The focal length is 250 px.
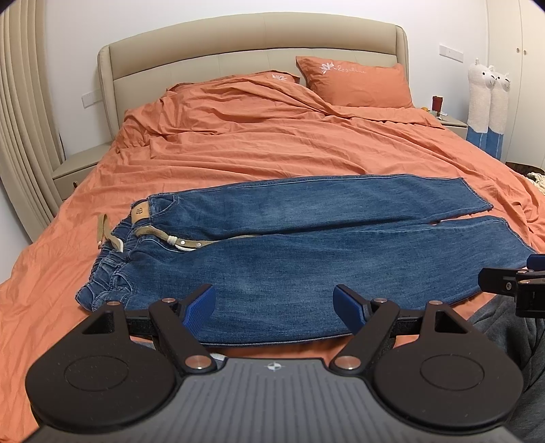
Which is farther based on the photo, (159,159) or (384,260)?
(159,159)

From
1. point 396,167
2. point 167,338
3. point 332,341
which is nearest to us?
point 167,338

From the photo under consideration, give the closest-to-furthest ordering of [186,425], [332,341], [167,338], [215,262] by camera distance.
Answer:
[186,425]
[167,338]
[332,341]
[215,262]

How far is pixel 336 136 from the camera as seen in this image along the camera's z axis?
0.878 metres

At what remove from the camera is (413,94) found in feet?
4.921

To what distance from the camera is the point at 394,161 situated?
2.350ft

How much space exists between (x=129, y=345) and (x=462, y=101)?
2585 mm

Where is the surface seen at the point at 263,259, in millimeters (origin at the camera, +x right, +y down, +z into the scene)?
(-16, 49, 415)

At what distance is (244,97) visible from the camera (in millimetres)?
1047

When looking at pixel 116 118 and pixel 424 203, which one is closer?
pixel 424 203

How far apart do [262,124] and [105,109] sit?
1016 mm

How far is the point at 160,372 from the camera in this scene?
5.3 cm

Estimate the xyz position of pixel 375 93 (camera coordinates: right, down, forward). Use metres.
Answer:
(0.563, -0.746, 1.175)

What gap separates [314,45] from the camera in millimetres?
1225

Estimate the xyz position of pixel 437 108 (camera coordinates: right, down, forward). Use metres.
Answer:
(1.263, -0.931, 1.493)

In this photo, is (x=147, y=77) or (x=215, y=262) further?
(x=147, y=77)

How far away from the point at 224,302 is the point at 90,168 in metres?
1.338

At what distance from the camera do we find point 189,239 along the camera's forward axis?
476mm

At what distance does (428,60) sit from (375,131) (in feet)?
4.340

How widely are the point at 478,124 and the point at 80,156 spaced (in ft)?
9.486

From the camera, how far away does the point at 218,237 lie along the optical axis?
0.481m

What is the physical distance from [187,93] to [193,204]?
0.773m

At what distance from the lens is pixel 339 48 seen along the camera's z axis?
1.249 meters
